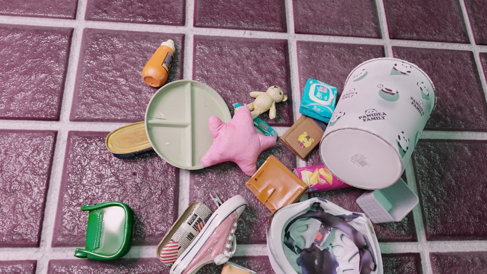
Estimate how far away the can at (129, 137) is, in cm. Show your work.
Endpoints: (106, 147), (146, 135)
Actual size ≈ 10.6 cm
Size in the image = sqrt((146 - 106)^2 + (147 - 135)^2) = 42 px
Focal length ≈ 350 px
Depth = focal length * actual size / size in the image = 350 * 10.6 / 42 = 88.3 cm
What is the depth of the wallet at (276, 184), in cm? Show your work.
Endpoints: (258, 168), (296, 201)
Actual size ≈ 12.5 cm
Size in the image = sqrt((296 - 258)^2 + (201 - 168)^2) = 50 px
Depth = focal length * actual size / size in the image = 350 * 12.5 / 50 = 87.5 cm
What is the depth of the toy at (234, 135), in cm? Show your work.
Endpoints: (201, 162), (275, 139)
Actual size ≈ 19.7 cm
Size in the image = sqrt((275 - 201)^2 + (162 - 139)^2) = 77 px
Depth = focal length * actual size / size in the image = 350 * 19.7 / 77 = 89.5 cm
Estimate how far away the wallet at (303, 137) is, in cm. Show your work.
Endpoints: (322, 121), (293, 152)
Actual size ≈ 11.6 cm
Size in the image = sqrt((322 - 293)^2 + (152 - 121)^2) = 42 px
Depth = focal length * actual size / size in the image = 350 * 11.6 / 42 = 96.7 cm
